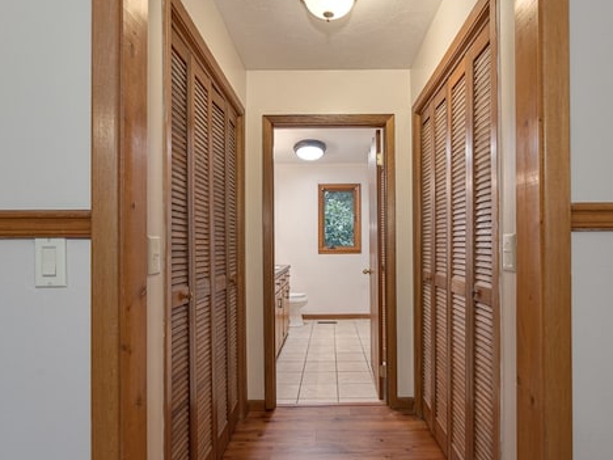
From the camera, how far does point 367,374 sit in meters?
3.40

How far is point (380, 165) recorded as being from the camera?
2919 millimetres

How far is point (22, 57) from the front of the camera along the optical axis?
3.35ft

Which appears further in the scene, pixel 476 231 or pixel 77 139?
pixel 476 231

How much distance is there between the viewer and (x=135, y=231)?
1.03 meters

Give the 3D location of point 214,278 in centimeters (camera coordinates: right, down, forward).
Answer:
(-48, 25, 209)

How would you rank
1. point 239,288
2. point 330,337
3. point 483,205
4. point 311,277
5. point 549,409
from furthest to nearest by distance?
point 311,277, point 330,337, point 239,288, point 483,205, point 549,409

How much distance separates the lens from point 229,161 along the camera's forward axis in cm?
250

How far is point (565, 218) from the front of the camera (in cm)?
94

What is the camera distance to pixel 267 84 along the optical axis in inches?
111

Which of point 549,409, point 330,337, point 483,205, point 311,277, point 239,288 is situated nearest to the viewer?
point 549,409

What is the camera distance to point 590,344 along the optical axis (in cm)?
94

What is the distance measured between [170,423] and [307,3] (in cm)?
189

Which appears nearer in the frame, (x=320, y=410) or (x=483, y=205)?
(x=483, y=205)

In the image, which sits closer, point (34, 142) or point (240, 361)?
point (34, 142)

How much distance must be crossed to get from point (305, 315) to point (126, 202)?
202 inches

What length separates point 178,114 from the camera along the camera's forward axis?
166cm

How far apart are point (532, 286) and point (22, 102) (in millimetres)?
1348

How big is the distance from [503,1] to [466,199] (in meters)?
0.75

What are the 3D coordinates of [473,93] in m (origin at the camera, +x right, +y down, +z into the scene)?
(0.71, -0.58, 1.66)

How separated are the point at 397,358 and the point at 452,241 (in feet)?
3.71

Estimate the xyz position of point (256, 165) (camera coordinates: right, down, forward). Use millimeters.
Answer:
(-342, -443, 2782)

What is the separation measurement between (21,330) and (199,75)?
4.39 ft
